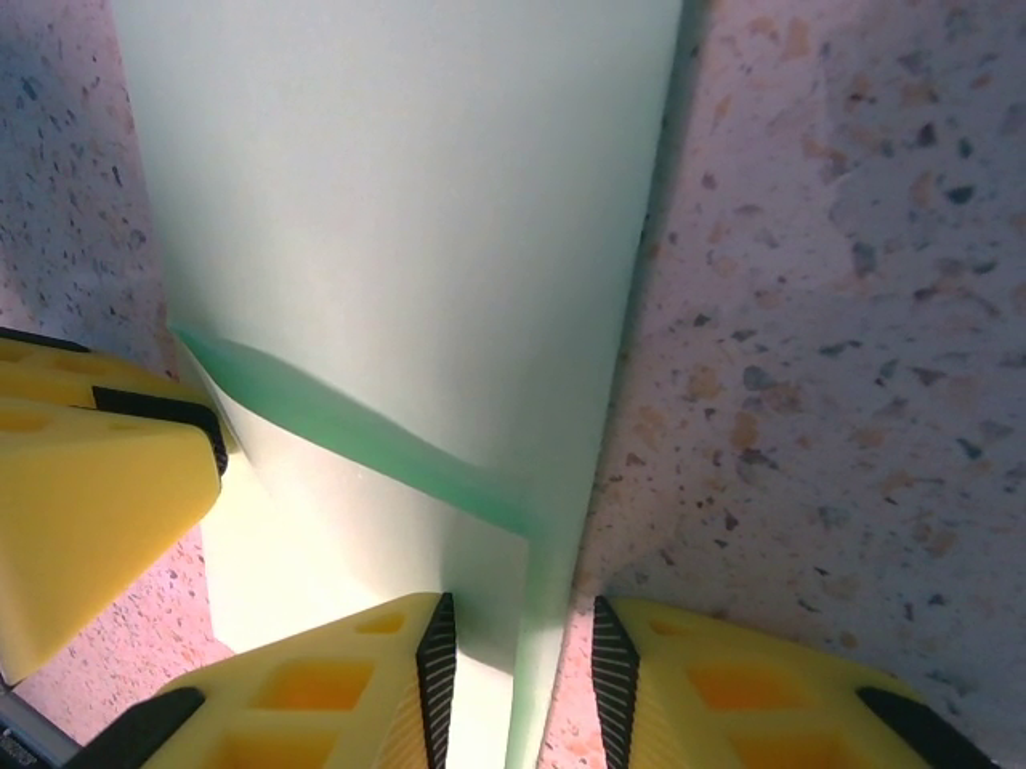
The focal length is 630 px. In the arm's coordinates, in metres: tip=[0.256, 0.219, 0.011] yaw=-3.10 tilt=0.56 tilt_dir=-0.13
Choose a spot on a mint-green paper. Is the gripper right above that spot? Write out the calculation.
Mint-green paper: at (401, 188)
Where the gripper would land: (542, 603)
Offset right in the picture ~ -0.021 m
Offset up in the picture ~ 0.061 m
Picture right, in the arm's axes = (cos(yaw), sin(yaw)) = (cos(-3.10), sin(-3.10)) = (-0.999, -0.042)
Picture up, in the arm's axes = (-sin(yaw), cos(yaw)) = (0.042, -0.999)
Move = offset right * picture right + offset up * picture up = -0.021 * (-0.999, -0.042) + 0.061 * (0.042, -0.999) = (0.024, -0.060) m
Target = tip + move = (0.256, 0.219) + (0.024, -0.060) = (0.280, 0.159) m
Length of the move = sqrt(0.024**2 + (-0.060)**2) = 0.065 m
Lined up (within 0.02 m)? 0.065 >= 0.02, so no
